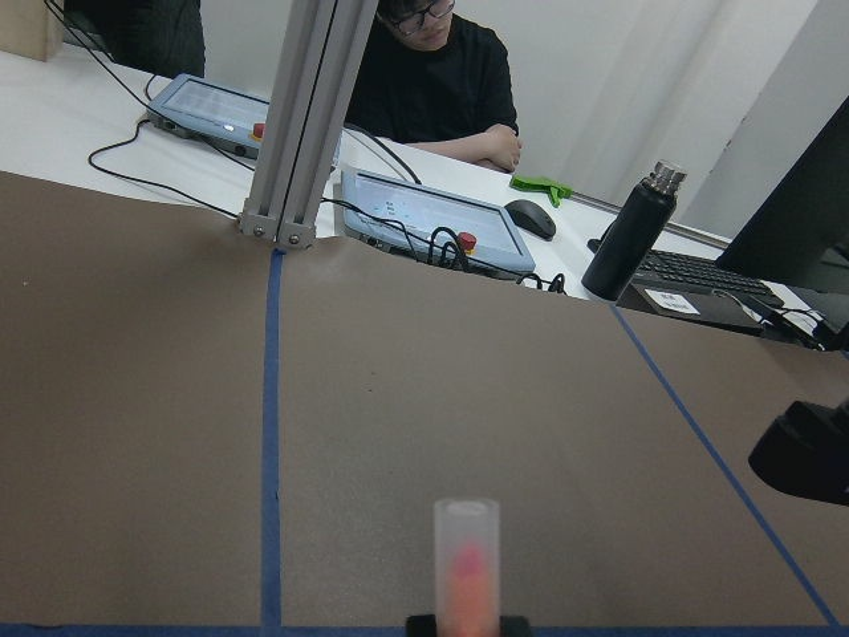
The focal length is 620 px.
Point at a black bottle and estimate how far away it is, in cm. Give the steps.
Pixel: (624, 247)
Opposite edges: (616, 219), (654, 243)
Size in the image = sqrt((654 - 616)^2 + (243 - 219)^2) = 45 px
Actual size ≈ 6.9 cm
Depth = focal length * actual size / size in the image = 620 * 6.9 / 45 = 95.1 cm
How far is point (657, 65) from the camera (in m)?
2.394
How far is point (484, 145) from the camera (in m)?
1.400
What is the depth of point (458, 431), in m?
0.461
